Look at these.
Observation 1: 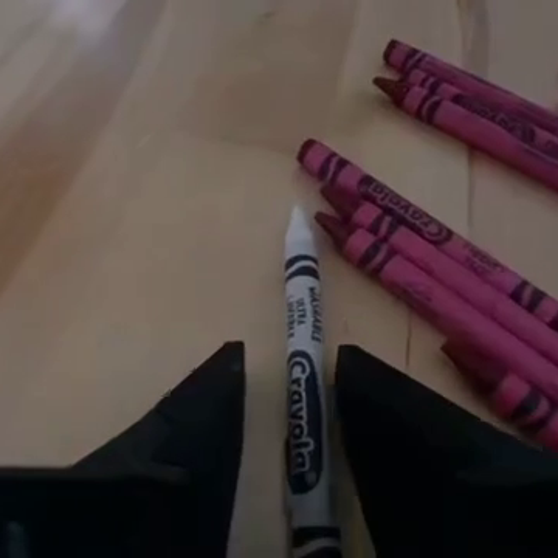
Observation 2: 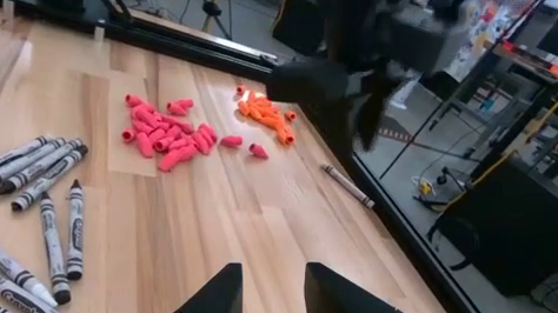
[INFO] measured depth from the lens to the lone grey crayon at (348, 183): 18 inches
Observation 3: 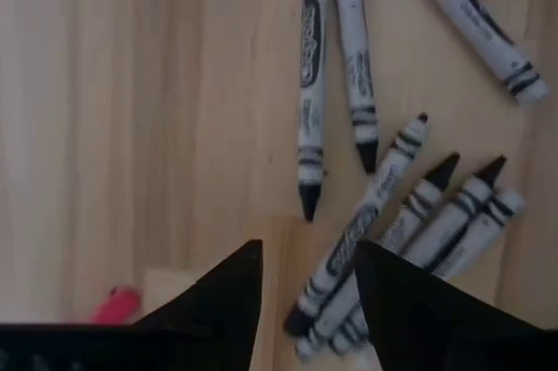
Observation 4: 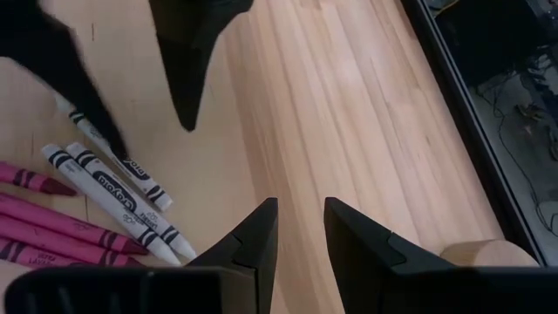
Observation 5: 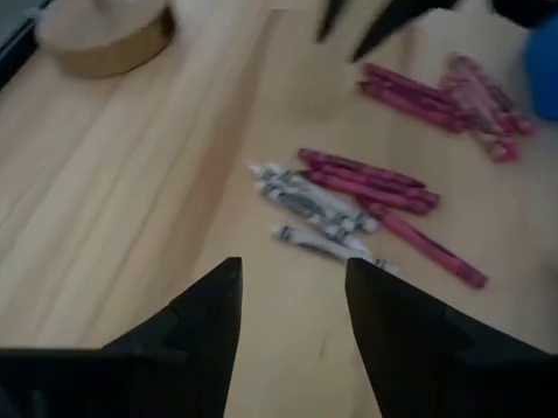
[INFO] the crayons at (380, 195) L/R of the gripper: right
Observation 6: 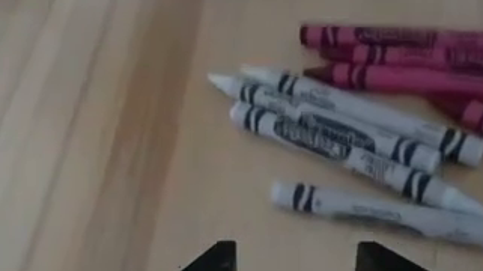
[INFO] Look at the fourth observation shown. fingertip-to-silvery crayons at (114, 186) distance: 4 inches
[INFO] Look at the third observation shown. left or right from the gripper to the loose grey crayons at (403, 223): right
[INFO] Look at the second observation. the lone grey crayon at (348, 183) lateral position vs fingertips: 5 inches to the right
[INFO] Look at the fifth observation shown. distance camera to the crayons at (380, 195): 10 inches
